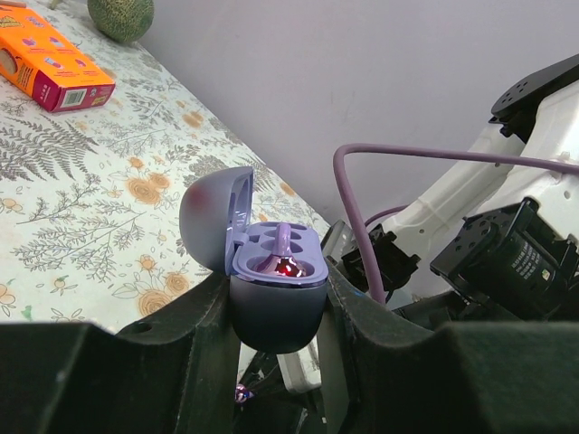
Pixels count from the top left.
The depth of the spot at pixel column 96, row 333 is 4.0 centimetres.
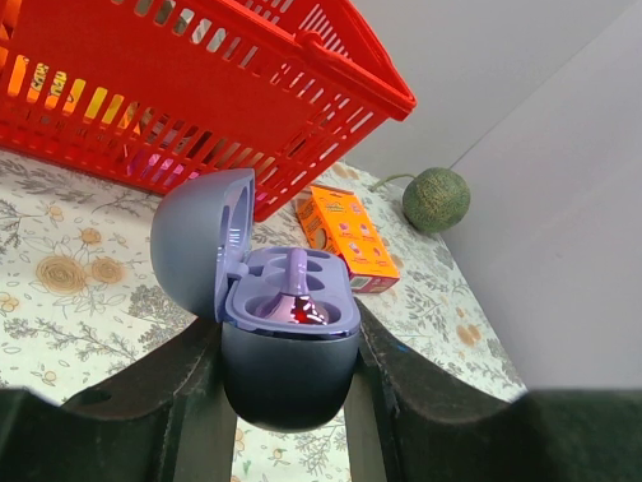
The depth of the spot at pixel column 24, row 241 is 40.2 centimetres.
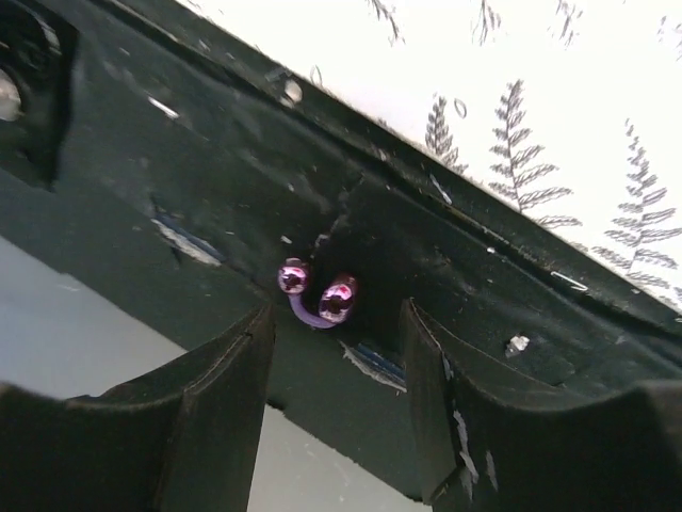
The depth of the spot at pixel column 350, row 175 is 13.7 centimetres.
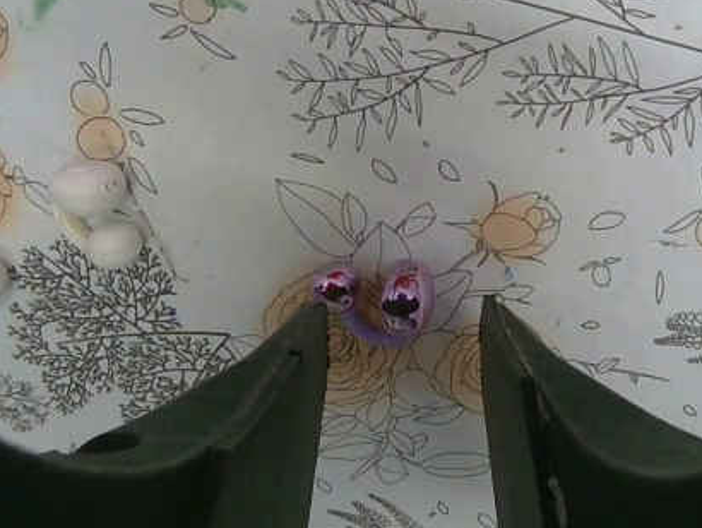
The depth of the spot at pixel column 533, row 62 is 14.7 centimetres.
